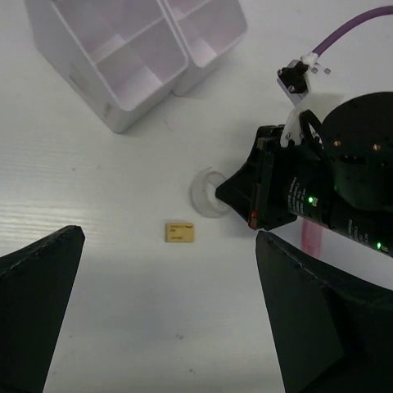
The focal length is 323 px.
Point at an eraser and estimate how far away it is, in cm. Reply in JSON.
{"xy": [180, 233], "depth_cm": 37.0}
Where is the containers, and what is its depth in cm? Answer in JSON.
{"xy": [107, 107], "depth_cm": 32.6}
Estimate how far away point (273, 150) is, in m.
0.28
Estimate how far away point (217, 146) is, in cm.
41.3
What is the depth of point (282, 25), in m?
0.48
